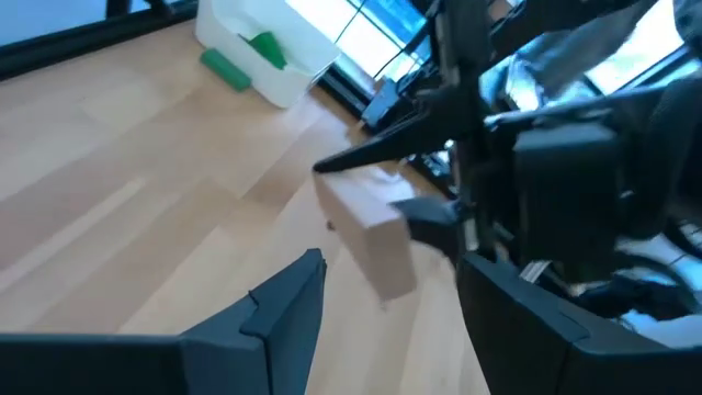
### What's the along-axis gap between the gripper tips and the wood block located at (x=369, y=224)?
1.1 inches

